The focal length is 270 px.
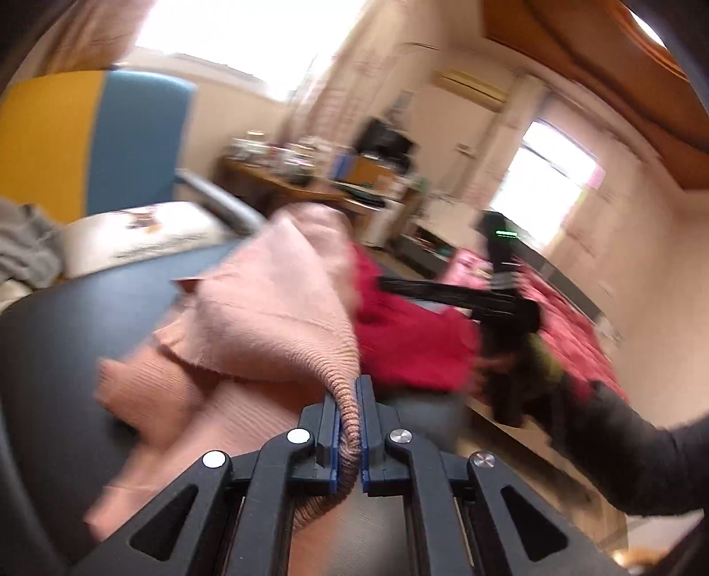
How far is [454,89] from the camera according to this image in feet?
6.903

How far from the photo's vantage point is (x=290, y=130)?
1.332 metres

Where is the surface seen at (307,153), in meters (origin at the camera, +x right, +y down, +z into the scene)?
(-0.222, -0.819, 1.273)

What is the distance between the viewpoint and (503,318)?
215mm

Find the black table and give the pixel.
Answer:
[67,355]

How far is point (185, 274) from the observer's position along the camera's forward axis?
38.9cm

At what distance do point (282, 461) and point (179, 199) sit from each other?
3.386ft

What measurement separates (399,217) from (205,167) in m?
2.029

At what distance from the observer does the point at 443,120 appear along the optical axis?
2.316 meters

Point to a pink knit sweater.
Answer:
(275,310)

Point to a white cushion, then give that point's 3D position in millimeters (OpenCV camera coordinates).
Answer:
[142,231], at (-524, -195, 523)

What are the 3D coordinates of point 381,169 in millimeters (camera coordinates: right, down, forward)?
(257, -1105, 1966)

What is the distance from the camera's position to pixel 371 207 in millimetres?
1759

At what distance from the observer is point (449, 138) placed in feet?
7.819

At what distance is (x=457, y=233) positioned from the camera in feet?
8.322

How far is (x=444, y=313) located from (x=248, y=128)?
135.7cm

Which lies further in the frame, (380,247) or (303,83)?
(380,247)

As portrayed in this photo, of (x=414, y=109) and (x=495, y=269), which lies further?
(x=414, y=109)

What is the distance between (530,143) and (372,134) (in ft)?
5.864

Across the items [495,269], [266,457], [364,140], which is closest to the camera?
[266,457]
